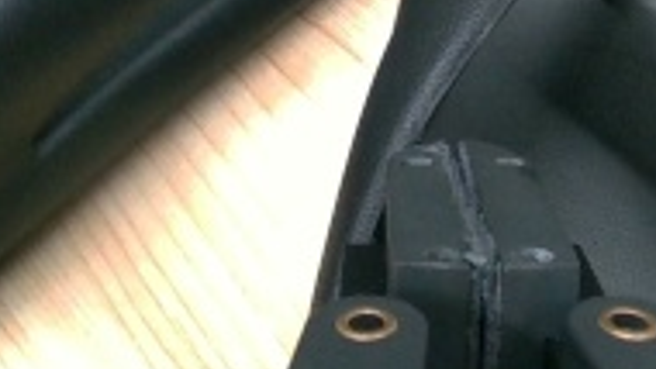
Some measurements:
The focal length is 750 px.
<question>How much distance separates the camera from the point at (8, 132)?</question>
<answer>15.5 cm</answer>
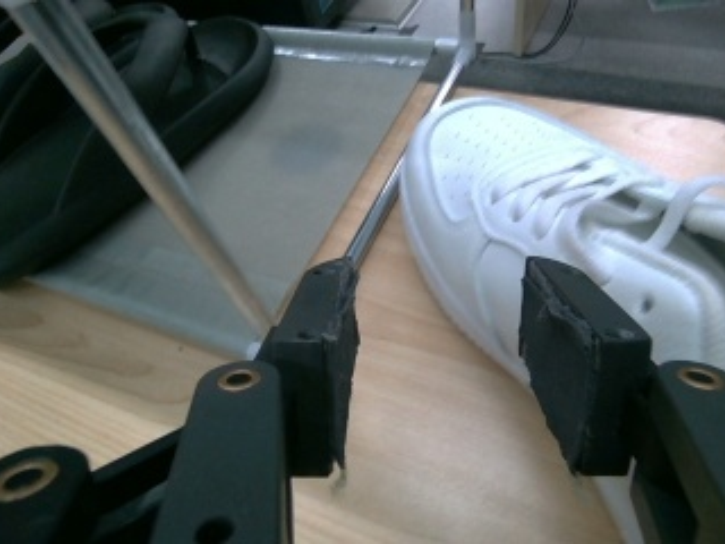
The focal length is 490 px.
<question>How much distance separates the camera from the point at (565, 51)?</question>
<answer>129.3 cm</answer>
